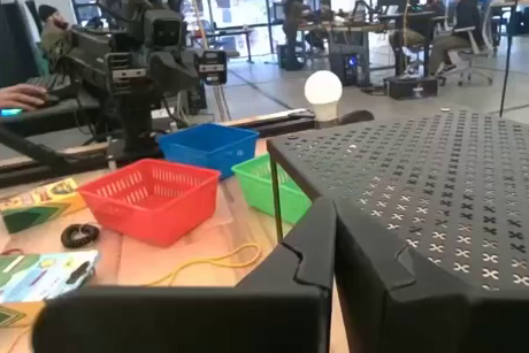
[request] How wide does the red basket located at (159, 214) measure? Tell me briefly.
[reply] I'd estimate 17.3cm.
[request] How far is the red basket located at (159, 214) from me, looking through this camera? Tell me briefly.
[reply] Depth: 41.1cm.
